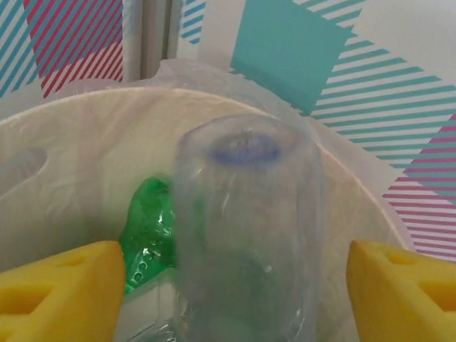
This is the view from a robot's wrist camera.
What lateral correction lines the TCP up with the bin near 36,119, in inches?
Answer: Something like 4.5 in to the left.
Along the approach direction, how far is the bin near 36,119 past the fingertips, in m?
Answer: Approx. 0.129 m.
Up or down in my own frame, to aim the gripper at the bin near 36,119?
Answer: It's down in the gripper's frame.
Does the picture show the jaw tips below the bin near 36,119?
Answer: Yes.
